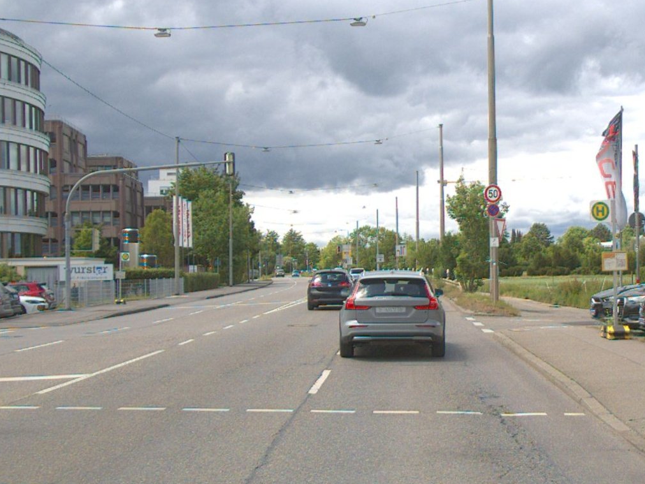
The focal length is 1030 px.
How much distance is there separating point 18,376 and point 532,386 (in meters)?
7.84

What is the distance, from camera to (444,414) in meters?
11.1

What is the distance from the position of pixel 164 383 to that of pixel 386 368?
378 cm

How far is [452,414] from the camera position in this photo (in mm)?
11131

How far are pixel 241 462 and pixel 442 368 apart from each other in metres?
8.17

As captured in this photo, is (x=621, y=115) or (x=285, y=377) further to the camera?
(x=621, y=115)

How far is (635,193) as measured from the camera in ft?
82.2

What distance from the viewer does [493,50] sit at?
35.7 meters

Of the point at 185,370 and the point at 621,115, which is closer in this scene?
the point at 185,370

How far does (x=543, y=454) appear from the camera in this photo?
8.65 m

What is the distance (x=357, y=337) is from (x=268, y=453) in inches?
317

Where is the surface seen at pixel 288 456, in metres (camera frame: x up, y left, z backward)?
(-1.71, 0.28, -8.60)

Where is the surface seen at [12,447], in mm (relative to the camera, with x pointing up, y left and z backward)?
(-1700, 2682, -9193)

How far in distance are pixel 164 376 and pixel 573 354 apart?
21.4ft

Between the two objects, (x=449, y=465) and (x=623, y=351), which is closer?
(x=449, y=465)

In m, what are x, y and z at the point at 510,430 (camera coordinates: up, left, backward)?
(-1.77, -1.85, -10.00)

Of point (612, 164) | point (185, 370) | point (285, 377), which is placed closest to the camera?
point (285, 377)

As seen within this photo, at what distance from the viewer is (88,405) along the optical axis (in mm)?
12019

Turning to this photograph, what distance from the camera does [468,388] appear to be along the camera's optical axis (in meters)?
13.5

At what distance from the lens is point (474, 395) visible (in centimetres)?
1277

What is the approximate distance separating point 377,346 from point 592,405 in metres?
6.02

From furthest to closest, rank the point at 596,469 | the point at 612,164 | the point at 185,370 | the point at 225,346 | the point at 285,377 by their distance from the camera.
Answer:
the point at 612,164, the point at 225,346, the point at 185,370, the point at 285,377, the point at 596,469

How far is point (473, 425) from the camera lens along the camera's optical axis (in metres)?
10.3
